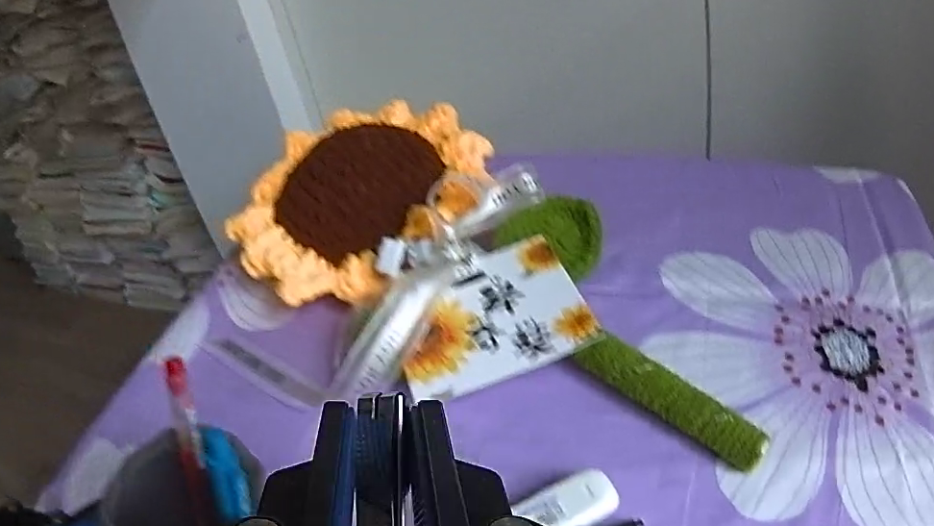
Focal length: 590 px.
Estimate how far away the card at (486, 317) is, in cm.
33.8
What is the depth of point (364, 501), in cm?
11.1
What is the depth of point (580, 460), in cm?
27.7
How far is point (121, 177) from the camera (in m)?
1.13
